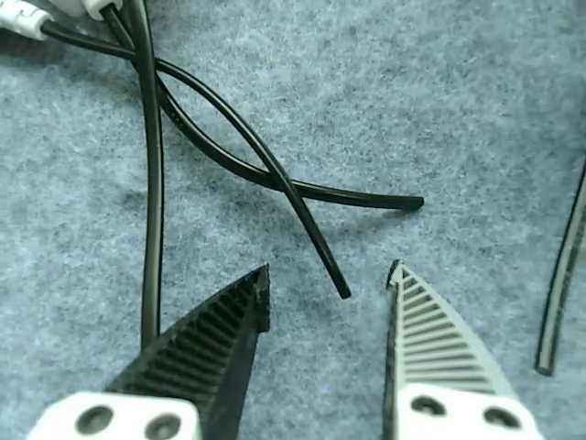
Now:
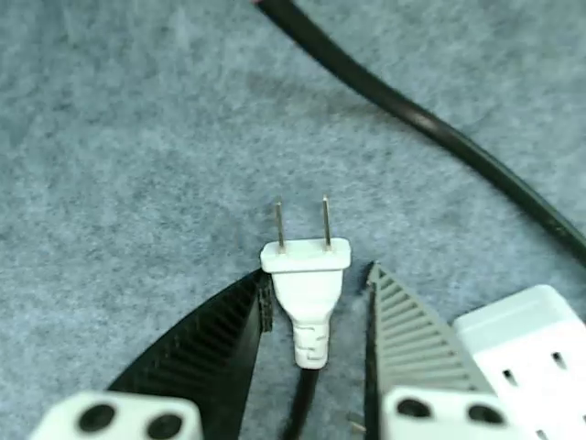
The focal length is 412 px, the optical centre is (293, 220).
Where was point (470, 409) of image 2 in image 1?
on the gripper
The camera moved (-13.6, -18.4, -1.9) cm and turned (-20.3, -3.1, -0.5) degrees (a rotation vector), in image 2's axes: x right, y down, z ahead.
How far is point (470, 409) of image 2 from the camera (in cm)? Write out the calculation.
Same point in image 1: it moves with the camera, so can't triangulate
Depth by eye ≈ 7.3 cm
